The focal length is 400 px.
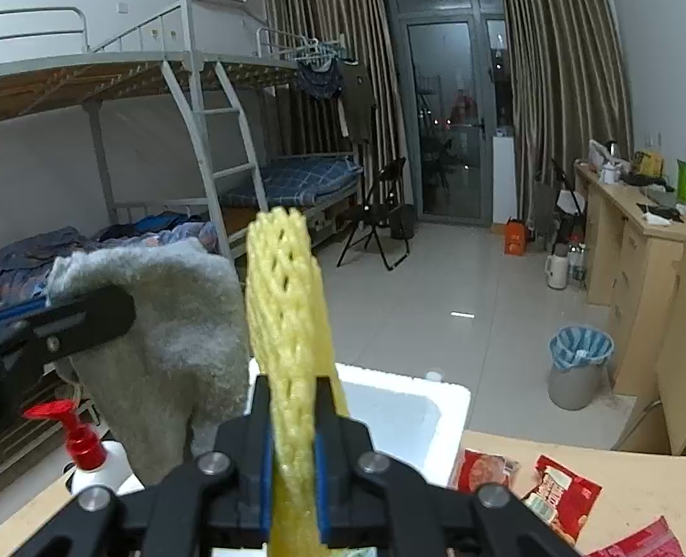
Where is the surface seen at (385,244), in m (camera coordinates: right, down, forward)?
(0.359, -0.282, 3.308)

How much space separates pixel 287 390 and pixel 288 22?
13.762 ft

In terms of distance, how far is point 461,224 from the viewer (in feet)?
12.080

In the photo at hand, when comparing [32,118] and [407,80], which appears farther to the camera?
[407,80]

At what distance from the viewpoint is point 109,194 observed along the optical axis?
219.9 cm

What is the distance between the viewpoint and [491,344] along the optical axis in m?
1.873

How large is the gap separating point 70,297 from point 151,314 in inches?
1.33

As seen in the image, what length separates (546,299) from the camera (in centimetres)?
222.5

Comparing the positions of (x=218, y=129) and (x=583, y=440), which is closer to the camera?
(x=583, y=440)

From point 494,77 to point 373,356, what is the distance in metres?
2.739

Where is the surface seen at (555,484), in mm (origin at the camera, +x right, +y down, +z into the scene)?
(211, 194, 300)

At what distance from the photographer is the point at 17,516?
272 millimetres

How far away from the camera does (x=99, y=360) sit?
124mm

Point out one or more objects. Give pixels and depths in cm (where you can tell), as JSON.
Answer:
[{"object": "red-capped pump bottle", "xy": [82, 441], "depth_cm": 20.7}, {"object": "bin", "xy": [579, 363], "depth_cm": 126.4}, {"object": "wooden table", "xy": [676, 490]}, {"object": "yellow foam net sleeve", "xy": [288, 349]}]

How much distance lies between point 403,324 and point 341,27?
281.7cm

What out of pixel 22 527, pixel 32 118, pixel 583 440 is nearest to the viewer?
pixel 22 527

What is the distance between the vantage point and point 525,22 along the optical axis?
254.6 cm

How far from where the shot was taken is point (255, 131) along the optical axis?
139.44 inches
